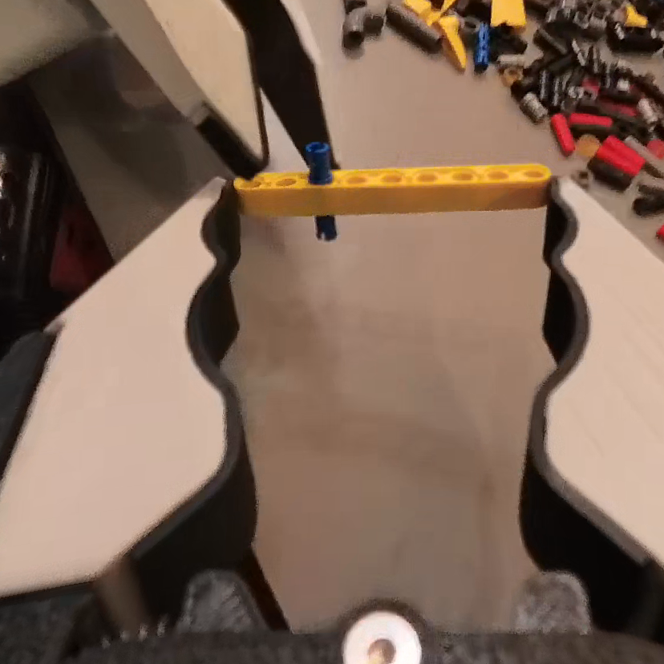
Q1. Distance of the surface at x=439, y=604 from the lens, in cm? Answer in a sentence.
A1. The surface at x=439, y=604 sits 15.6 cm from the camera.

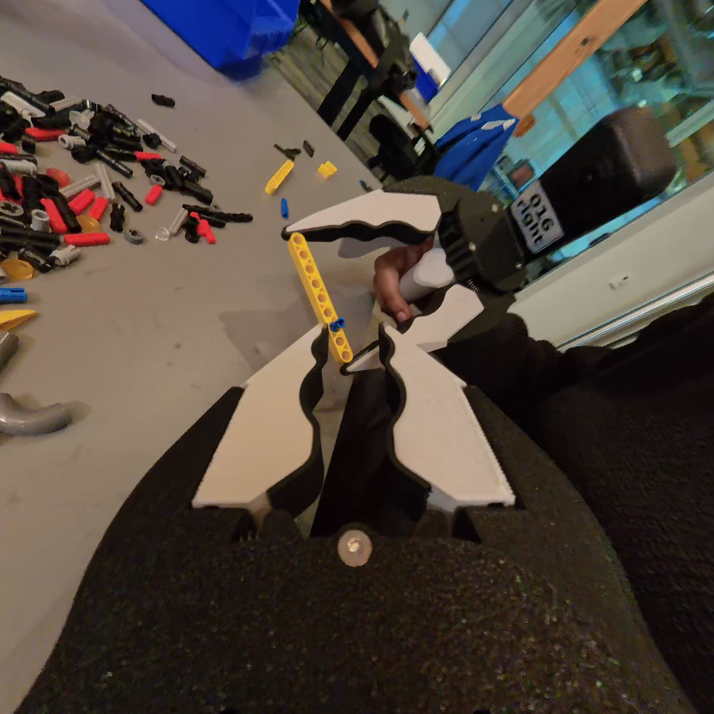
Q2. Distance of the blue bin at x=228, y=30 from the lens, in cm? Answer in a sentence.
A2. The blue bin at x=228, y=30 sits 28.0 cm from the camera.

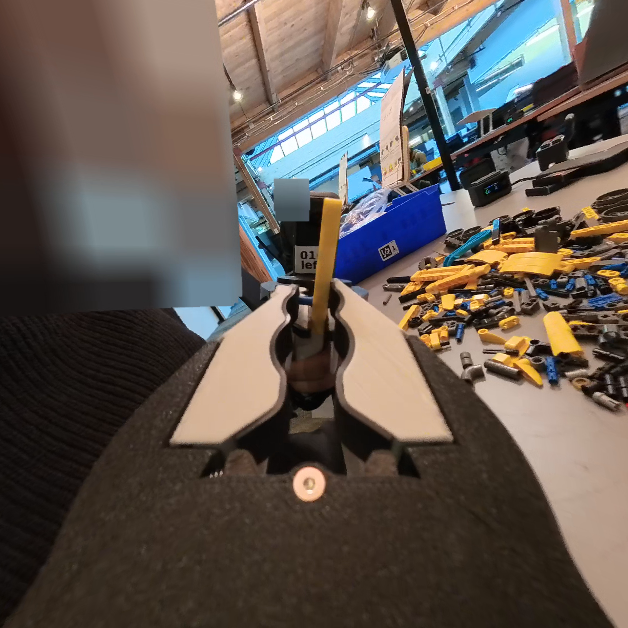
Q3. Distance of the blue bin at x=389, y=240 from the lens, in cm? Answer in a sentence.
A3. The blue bin at x=389, y=240 sits 56.3 cm from the camera.

